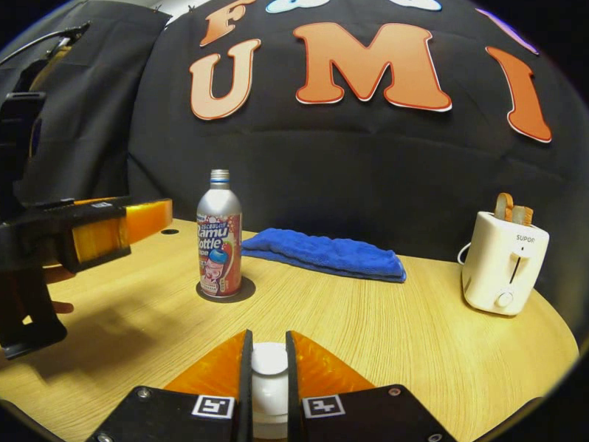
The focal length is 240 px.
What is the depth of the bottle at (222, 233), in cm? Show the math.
Actual span ≈ 5.8 cm
Endpoints: (197, 233), (240, 233)
Span in pixels = 240 - 197 = 43 px
Depth = focal length × actual span / span in pixels = 240 × 5.8 / 43 = 32.4 cm
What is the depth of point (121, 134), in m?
0.754
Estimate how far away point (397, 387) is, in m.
0.063
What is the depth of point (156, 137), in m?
0.790
